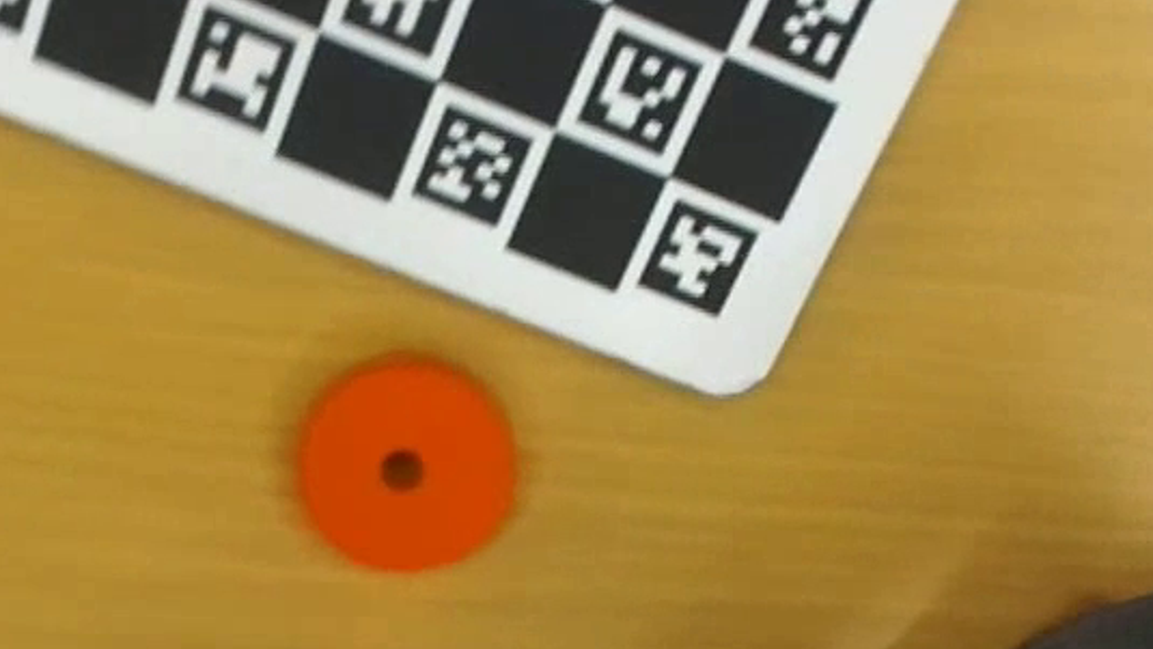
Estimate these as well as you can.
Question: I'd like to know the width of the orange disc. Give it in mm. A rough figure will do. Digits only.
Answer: 37

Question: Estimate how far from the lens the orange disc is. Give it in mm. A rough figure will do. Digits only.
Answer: 264

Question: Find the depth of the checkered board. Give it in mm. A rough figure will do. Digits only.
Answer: 243

